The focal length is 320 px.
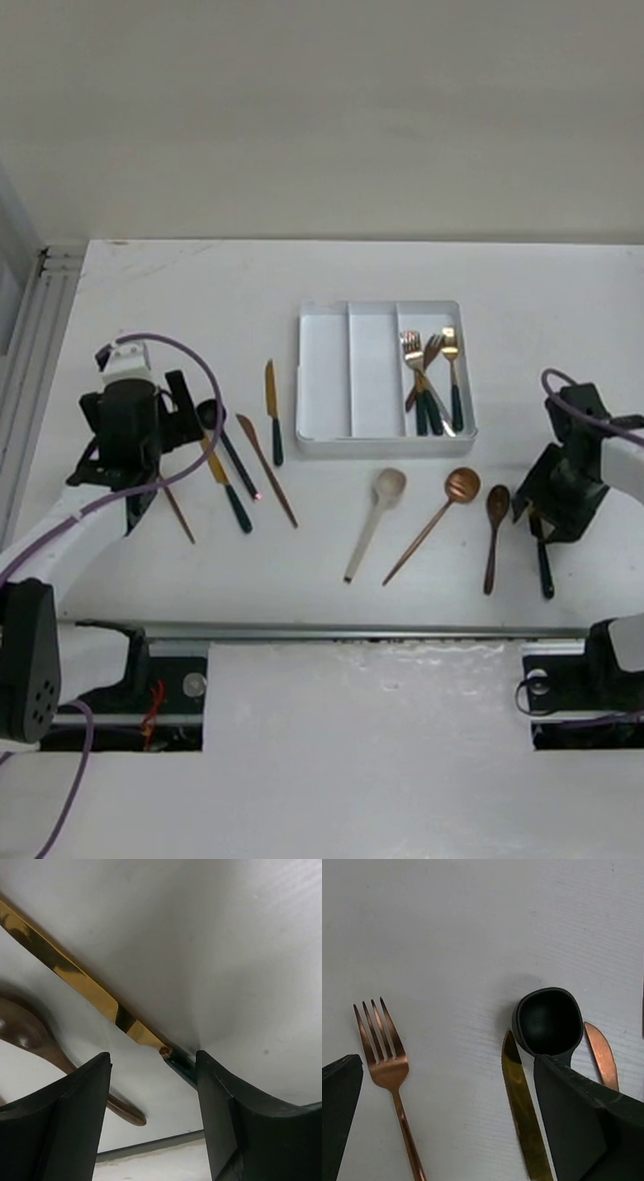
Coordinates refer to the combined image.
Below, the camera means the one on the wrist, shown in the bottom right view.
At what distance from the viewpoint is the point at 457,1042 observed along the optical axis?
0.756 feet

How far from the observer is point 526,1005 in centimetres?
21.7

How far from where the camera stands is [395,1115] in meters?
0.215

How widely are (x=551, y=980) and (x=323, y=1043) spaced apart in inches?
6.77

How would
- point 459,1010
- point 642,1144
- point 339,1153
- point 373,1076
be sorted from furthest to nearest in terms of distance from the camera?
point 459,1010 > point 373,1076 > point 339,1153 > point 642,1144

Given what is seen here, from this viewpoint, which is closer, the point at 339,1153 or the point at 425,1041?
the point at 339,1153

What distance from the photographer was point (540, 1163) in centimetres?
22.4

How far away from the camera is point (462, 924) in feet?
0.809

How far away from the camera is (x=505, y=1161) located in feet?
0.728

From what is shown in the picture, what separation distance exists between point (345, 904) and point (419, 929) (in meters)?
0.058

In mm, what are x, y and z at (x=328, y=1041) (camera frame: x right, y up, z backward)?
(-107, -15, -215)

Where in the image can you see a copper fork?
(392, 1071)

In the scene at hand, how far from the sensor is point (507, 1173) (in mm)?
221

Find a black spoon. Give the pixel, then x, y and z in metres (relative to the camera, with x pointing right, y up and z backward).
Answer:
(548, 1020), at (0.045, 0.000, -0.230)

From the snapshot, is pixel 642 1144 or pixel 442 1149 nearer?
pixel 642 1144

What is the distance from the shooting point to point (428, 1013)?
0.230 meters

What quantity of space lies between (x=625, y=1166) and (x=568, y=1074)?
4.7 centimetres

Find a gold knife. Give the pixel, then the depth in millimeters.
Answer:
(520, 1104), 229 millimeters

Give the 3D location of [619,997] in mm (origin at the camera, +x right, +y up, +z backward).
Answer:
(105, 17, -258)

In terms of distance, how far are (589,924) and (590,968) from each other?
3.6 cm
